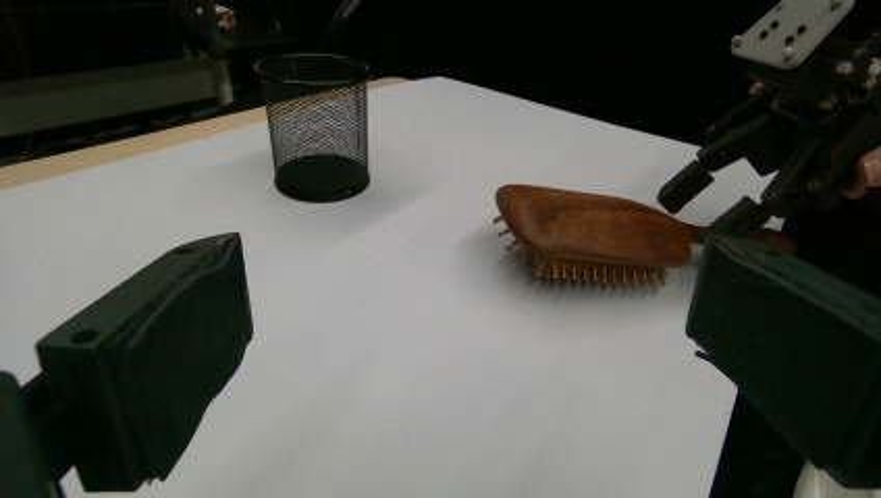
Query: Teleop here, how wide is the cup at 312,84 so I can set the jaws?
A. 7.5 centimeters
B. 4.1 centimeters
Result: A.
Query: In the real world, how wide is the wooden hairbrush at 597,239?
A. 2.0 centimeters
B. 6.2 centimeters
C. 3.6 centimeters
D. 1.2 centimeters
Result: B.
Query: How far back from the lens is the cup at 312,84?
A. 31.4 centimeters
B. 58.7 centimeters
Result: A.
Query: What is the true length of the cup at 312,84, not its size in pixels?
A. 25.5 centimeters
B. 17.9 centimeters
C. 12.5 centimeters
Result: C.
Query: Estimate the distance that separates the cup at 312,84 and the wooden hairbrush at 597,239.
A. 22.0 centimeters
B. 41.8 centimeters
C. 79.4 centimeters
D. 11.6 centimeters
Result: A.
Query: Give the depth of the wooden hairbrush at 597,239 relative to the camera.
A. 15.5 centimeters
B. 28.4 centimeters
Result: B.
